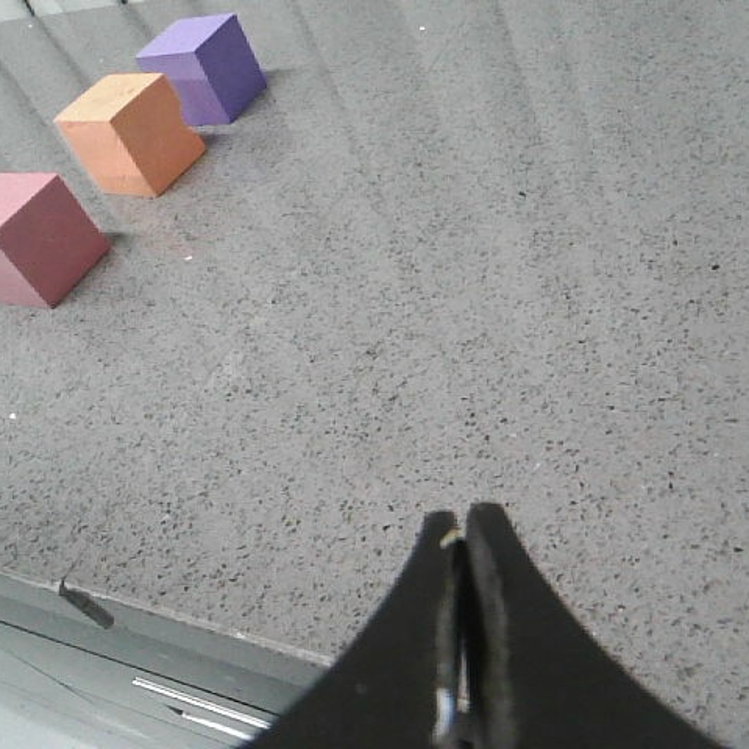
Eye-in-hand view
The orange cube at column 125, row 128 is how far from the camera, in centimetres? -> about 52.0 centimetres
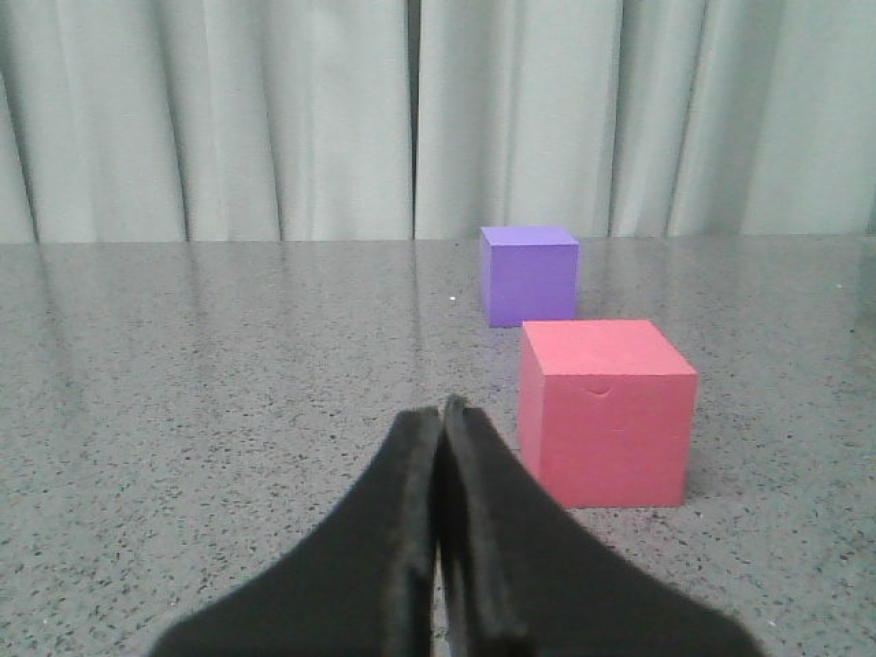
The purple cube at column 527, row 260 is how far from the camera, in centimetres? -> about 45.6 centimetres
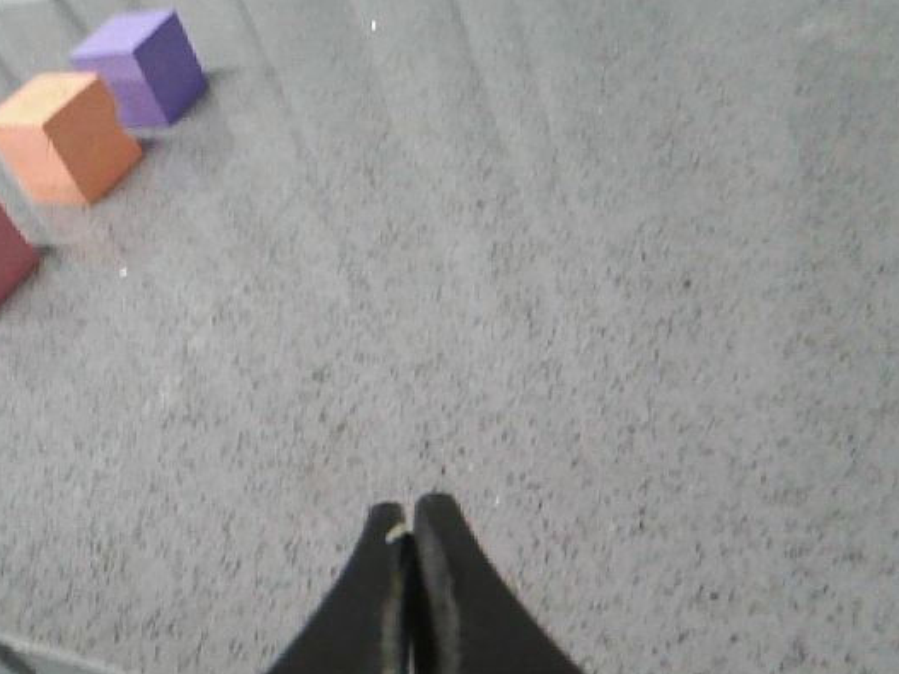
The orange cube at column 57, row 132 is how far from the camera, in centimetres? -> about 53.3 centimetres
